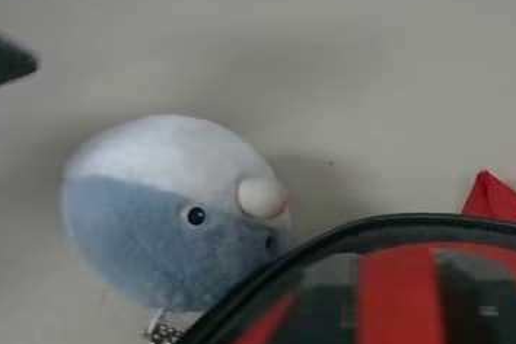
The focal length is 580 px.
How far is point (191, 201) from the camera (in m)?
0.176
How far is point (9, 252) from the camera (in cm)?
29.7
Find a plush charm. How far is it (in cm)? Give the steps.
Position in the image: (168, 213)
Endpoints: (92, 266), (253, 147)
Size in pixels = sqrt((253 - 92)**2 + (266 - 147)**2) = 200 px
Actual size ~ 6.4 cm
Depth = focal length * actual size / size in pixels = 580 * 6.4 / 200 = 18.6 cm
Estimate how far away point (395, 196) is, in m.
0.222
